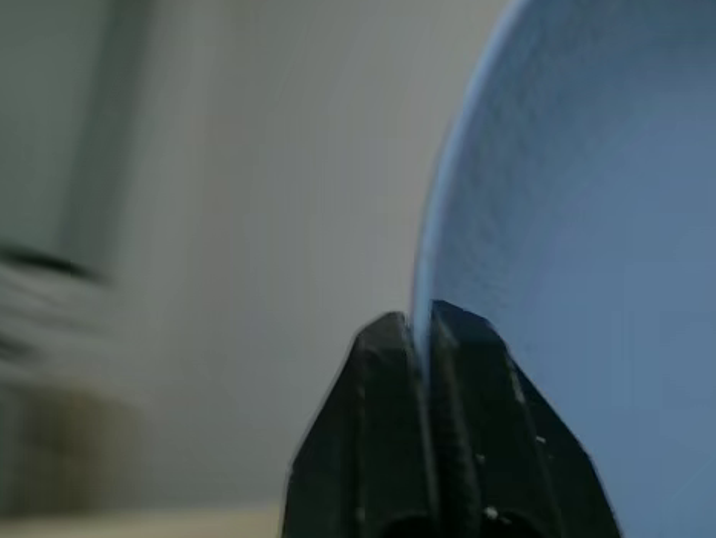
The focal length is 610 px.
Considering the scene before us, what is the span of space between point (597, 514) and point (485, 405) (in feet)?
0.052

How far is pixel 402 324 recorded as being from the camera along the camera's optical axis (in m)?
0.080

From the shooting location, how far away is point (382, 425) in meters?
0.066

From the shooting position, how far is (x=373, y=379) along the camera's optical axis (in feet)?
0.231

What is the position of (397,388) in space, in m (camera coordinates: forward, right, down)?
(0.070, 0.005, 0.014)

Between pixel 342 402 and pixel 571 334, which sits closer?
pixel 342 402

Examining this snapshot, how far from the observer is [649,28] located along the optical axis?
0.120 m

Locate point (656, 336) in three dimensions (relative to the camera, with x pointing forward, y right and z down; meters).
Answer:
(0.123, 0.061, 0.014)

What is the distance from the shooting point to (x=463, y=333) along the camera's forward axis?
0.255ft

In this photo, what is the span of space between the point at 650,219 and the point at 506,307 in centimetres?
4.0

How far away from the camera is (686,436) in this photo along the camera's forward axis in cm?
12.7

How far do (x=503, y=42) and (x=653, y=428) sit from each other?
0.085m

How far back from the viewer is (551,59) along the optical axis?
0.107m

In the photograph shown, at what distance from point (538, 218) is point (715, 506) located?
0.079 metres

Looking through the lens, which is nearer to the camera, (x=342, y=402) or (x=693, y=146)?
(x=342, y=402)

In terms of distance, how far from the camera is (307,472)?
6.3 centimetres

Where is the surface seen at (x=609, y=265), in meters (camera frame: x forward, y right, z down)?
(0.119, 0.050, -0.001)

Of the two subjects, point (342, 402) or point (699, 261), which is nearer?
point (342, 402)

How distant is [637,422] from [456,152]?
2.94 inches

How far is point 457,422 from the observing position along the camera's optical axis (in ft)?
0.228

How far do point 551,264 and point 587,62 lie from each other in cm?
3.9
